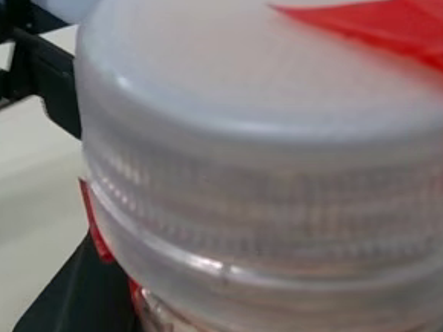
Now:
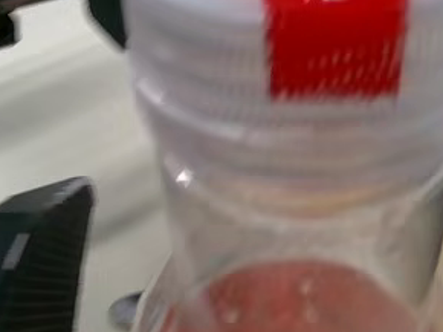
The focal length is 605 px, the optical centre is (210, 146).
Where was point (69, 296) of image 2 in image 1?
on the gripper
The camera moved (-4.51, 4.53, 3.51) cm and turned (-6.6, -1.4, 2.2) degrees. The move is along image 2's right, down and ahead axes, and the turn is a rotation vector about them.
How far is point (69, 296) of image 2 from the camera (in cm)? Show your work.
Match in image 1: it moves with the camera, so can't triangulate
Depth ≈ 8.4 cm
